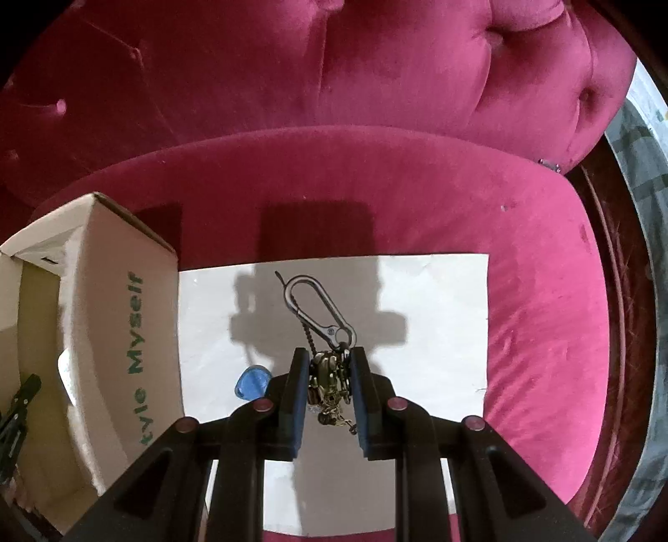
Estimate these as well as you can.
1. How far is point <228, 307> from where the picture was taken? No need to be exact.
approximately 0.19m
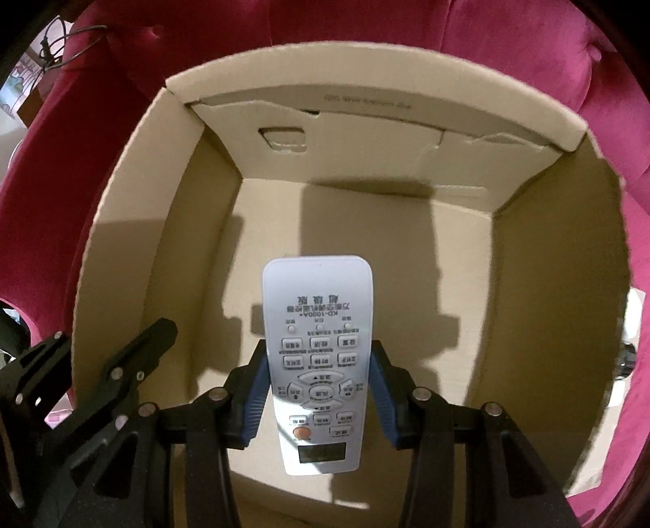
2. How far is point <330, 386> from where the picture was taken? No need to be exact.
approximately 0.10m
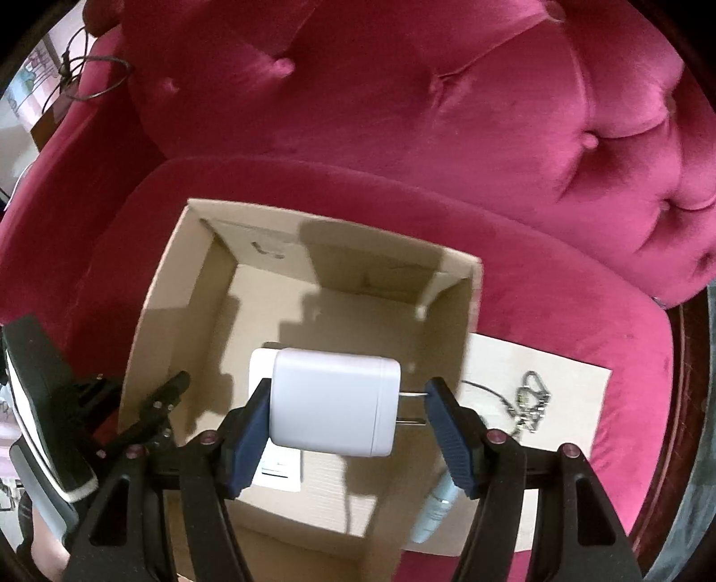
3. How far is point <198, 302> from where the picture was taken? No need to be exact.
approximately 0.21m
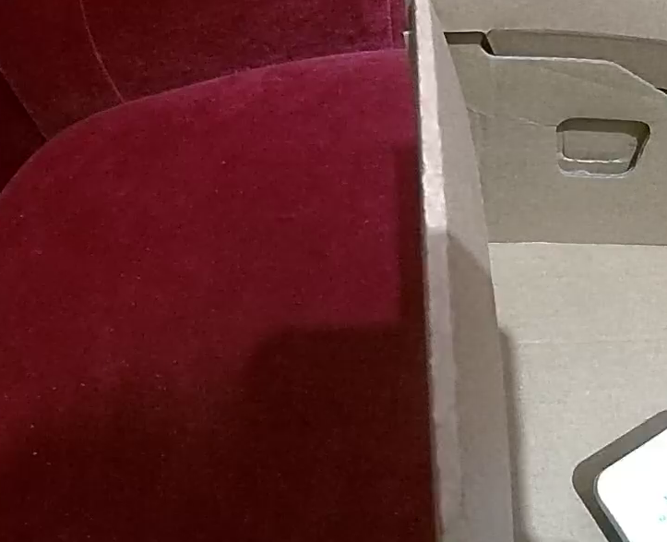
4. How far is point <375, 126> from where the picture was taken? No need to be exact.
approximately 0.28m
